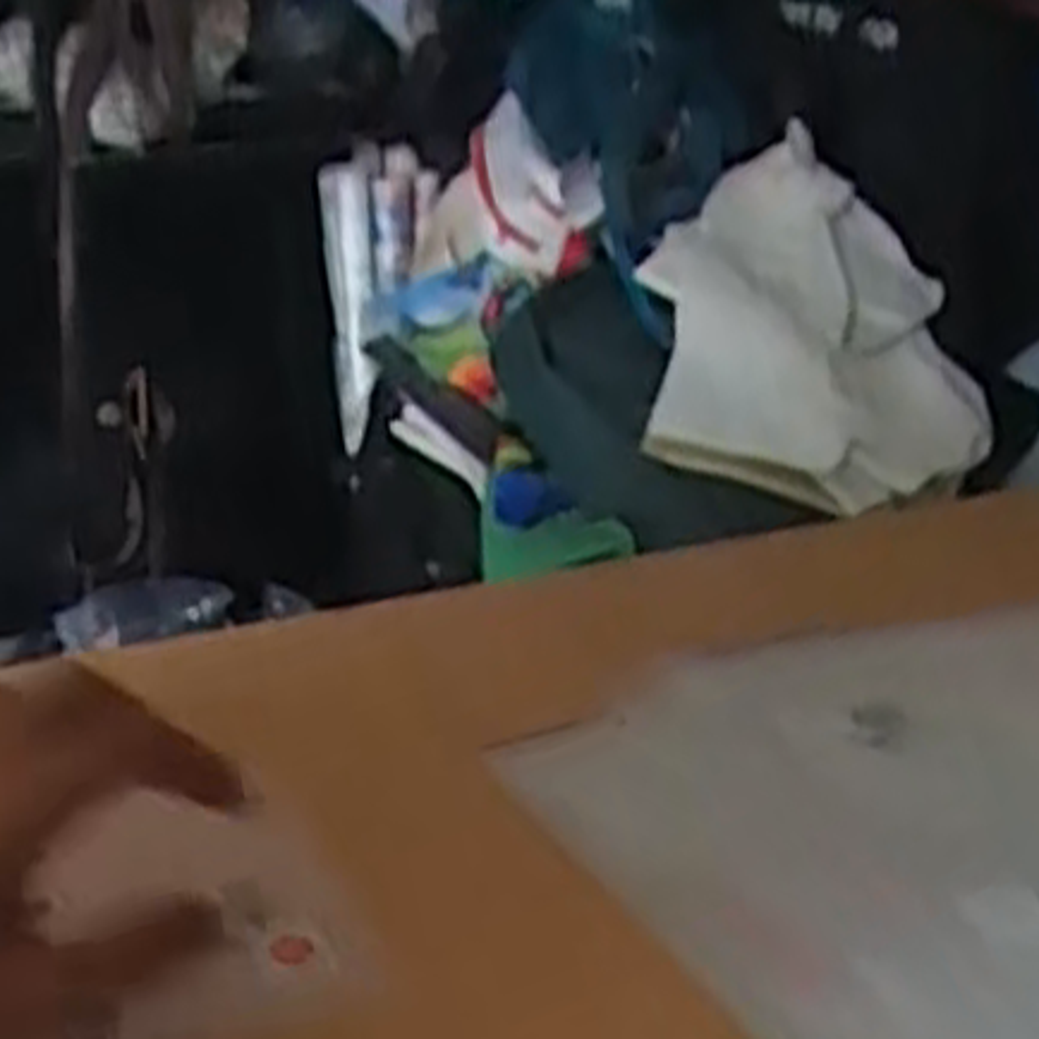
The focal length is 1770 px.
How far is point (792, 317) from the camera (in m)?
1.310
